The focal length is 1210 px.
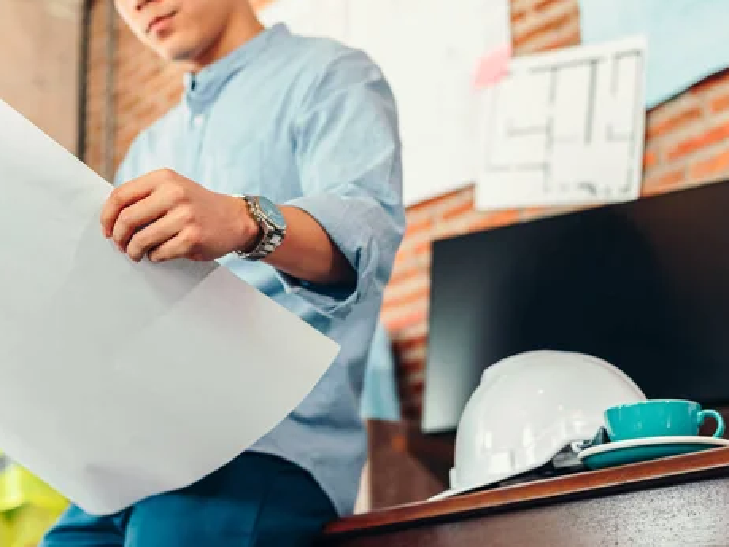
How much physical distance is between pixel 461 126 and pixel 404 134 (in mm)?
196

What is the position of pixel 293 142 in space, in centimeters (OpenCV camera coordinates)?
(-8, -14, 127)

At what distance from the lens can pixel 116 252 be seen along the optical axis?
906mm

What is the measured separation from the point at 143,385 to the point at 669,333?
1354mm

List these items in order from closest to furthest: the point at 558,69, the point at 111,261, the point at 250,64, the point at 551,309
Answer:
the point at 111,261 < the point at 250,64 < the point at 551,309 < the point at 558,69

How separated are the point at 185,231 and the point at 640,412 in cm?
48

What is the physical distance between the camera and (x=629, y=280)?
224 cm

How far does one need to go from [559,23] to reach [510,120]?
0.25m

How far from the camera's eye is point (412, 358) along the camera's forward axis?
9.81 feet

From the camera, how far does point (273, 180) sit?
49.6 inches

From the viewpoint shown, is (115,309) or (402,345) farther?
(402,345)

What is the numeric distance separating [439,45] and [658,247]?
1.05m

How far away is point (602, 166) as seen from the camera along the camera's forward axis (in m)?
2.62

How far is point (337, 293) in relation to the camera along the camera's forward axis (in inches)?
41.8

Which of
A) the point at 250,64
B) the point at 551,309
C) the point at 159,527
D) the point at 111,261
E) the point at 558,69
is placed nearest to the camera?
the point at 111,261

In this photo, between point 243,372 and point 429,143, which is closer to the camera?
point 243,372

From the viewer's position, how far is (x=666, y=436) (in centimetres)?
108

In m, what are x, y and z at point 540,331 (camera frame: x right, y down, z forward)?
(0.34, 0.11, 2.34)

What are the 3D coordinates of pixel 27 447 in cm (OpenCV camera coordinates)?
(-31, 16, 111)

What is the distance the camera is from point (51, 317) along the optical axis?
95cm

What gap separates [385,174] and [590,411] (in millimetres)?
330

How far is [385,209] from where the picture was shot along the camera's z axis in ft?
3.69

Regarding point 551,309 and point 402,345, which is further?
point 402,345
